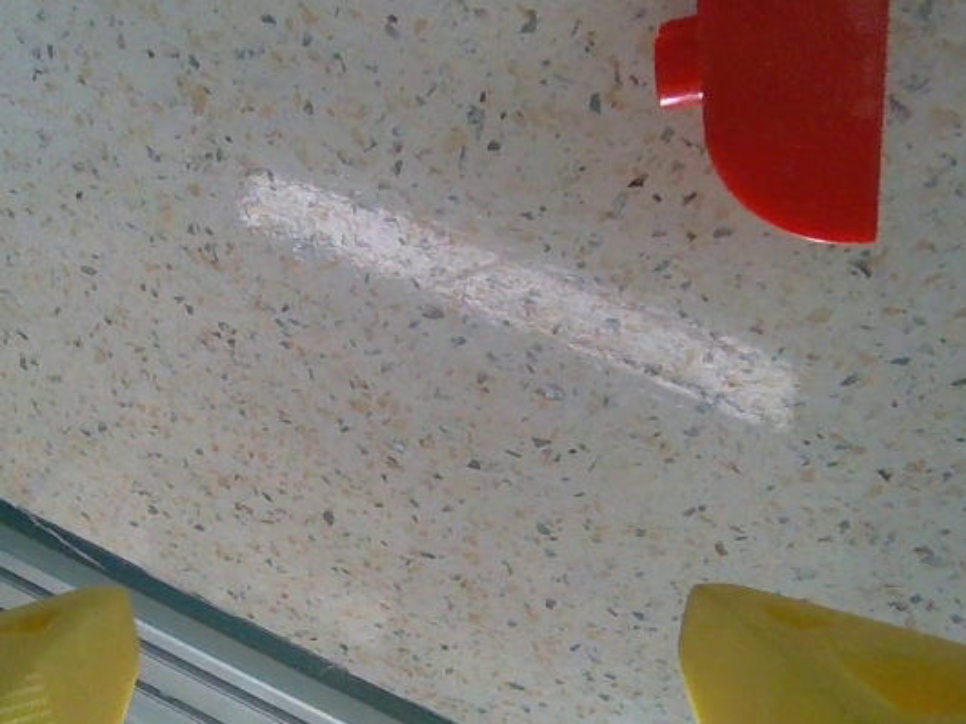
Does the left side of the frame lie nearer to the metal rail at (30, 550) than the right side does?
Yes.
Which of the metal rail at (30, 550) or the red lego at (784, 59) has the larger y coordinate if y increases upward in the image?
The red lego.
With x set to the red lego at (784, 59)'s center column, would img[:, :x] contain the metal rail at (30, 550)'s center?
Yes.
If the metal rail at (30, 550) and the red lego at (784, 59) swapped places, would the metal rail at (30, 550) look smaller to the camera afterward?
No.
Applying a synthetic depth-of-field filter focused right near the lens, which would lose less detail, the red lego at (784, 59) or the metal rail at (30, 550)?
The red lego.
